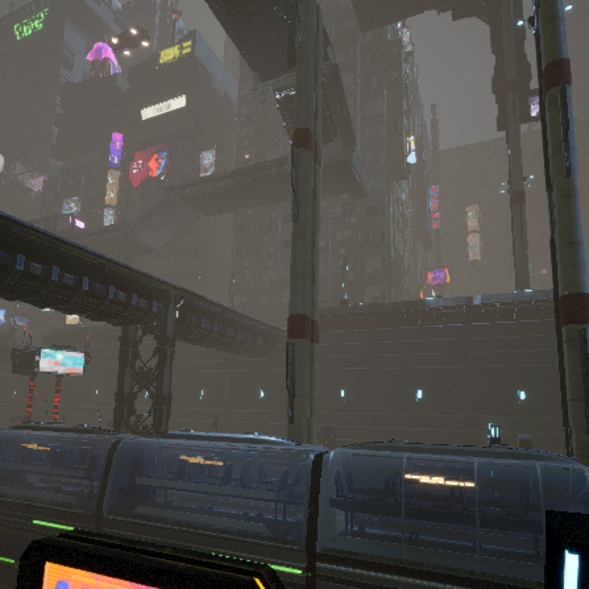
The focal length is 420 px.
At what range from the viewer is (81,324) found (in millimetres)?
45240

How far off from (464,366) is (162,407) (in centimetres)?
1904

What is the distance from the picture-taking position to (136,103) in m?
65.5

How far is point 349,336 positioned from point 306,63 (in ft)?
56.5

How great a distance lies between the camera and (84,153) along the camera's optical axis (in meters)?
68.0

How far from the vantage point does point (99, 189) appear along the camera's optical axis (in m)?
65.8

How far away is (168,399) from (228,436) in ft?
25.3

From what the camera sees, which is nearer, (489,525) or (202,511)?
(489,525)

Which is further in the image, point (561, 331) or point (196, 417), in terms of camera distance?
point (196, 417)

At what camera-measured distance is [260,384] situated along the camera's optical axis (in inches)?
1303

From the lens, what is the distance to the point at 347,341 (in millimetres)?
31124

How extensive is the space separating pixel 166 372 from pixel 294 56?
58.0ft

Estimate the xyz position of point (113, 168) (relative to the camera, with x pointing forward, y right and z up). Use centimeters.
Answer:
(6217, -2555, 1738)

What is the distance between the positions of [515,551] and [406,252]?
4454cm

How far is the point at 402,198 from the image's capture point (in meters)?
50.9

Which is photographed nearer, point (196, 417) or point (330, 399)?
point (330, 399)

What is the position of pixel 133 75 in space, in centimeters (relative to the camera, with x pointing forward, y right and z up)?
(6577, -2347, 3127)

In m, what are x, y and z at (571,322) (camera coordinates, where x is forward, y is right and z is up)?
(14.34, 9.42, -1.02)

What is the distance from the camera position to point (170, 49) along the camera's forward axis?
209ft

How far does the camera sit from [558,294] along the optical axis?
15591 millimetres

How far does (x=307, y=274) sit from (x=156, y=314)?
26.4ft

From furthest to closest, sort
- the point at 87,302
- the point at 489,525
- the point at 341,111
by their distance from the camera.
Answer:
the point at 341,111
the point at 87,302
the point at 489,525

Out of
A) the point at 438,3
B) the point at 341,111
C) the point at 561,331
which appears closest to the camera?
the point at 561,331
